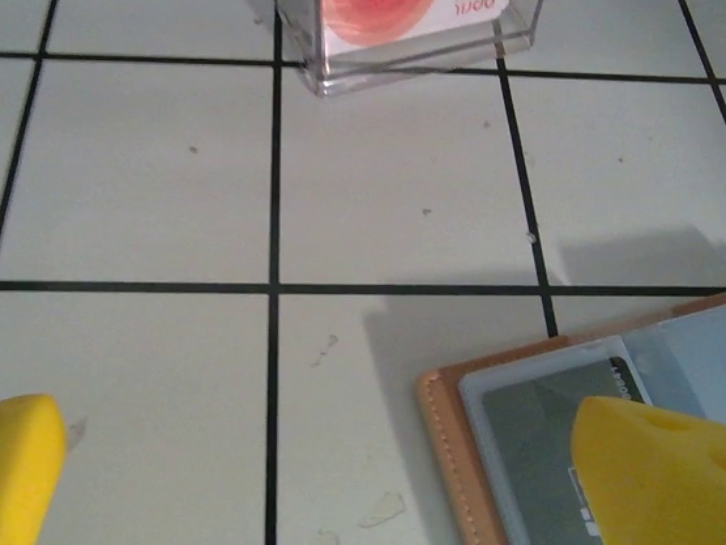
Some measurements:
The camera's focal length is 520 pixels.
gap between jaw tips and the grey card seen at (534, 441)? A rough figure will do. 10 centimeters.
In the wrist camera image, what side-to-side and up-down translation aligns the tool tip with the card holder seen at (443, 441)? A rough figure will do. Right: 4 centimeters and down: 6 centimeters.
